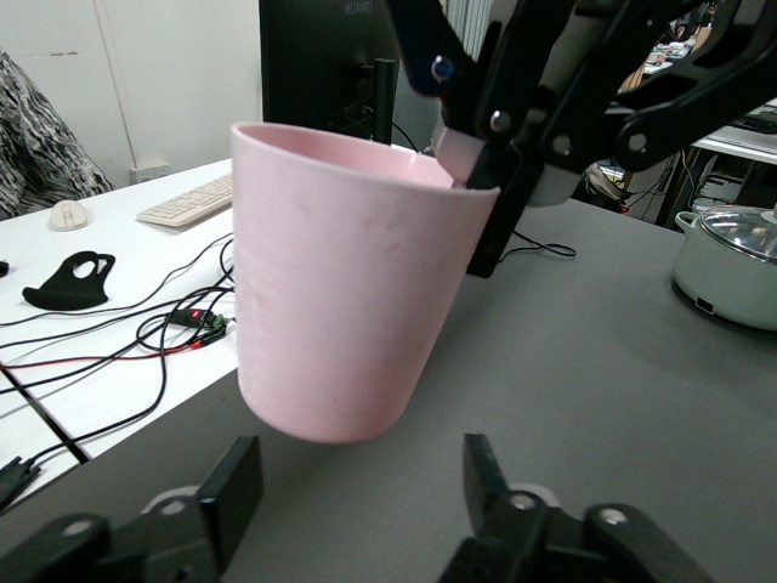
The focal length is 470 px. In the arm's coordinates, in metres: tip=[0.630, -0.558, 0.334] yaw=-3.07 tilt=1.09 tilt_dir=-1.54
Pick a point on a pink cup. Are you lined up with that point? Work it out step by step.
Pink cup: at (357, 236)
Where the gripper would land, going straight down: (362, 474)
Offset right in the image ≈ -0.004 m
Offset up in the image ≈ 0.001 m
Image right, in the arm's axes = (cos(yaw), sin(yaw)) = (cos(-3.07), sin(-3.07)) = (-0.997, -0.072)
Image up, in the arm's axes = (-sin(yaw), cos(yaw)) = (0.072, -0.997)
Move = offset right * image right + offset up * image up = -0.004 * (-0.997, -0.072) + 0.001 * (0.072, -0.997) = (0.004, -0.001) m
Goal = tip + move = (0.630, -0.558) + (0.004, -0.001) = (0.634, -0.559) m
Length of the move = sqrt(0.004^2 + (-0.001)^2) = 0.004 m
Lined up (within 0.02 m)? 0.004 < 0.02, so yes
